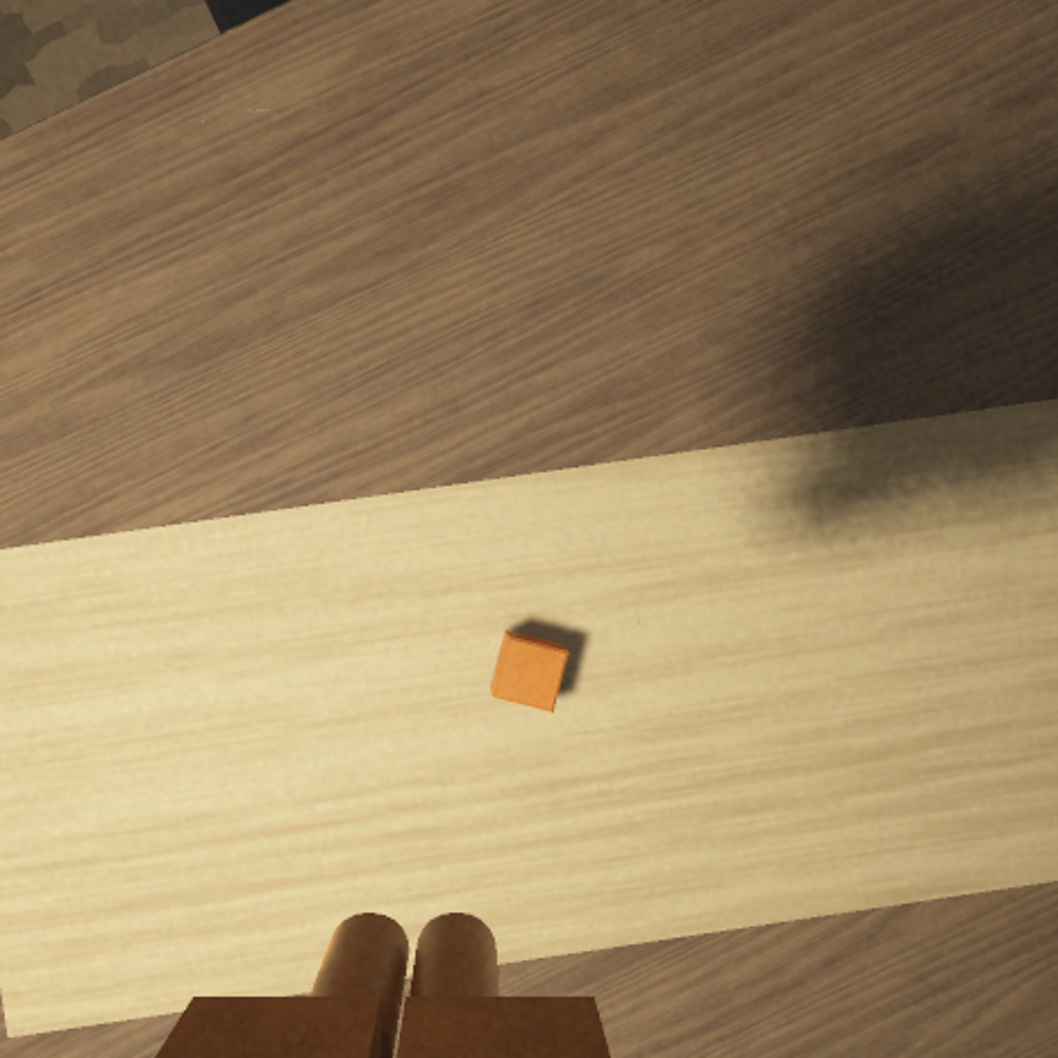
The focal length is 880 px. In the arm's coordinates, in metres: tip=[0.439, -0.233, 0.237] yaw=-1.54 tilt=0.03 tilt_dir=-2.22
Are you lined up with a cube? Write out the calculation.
Cube: pixel (530, 670)
Spot straight below the gripper: (439, 687)
Offset right in the picture ≈ 0.038 m
Offset up in the picture ≈ 0.012 m
Picture right, in the arm's axes = (cos(yaw), sin(yaw)) = (cos(-1.54), sin(-1.54)) = (0.031, -1.000)
Picture up, in the arm's axes = (-sin(yaw), cos(yaw)) = (1.000, 0.031)
Move = offset right * picture right + offset up * picture up = 0.038 * (0.031, -1.000) + 0.012 * (1.000, 0.031) = (0.013, -0.038) m
Target = tip + move = (0.439, -0.233) + (0.013, -0.038) = (0.452, -0.271) m
Distance to move = sqrt(0.013^2 + (-0.038)^2) = 0.040 m
Lined up (within 0.02 m)? 0.040 >= 0.02, so no
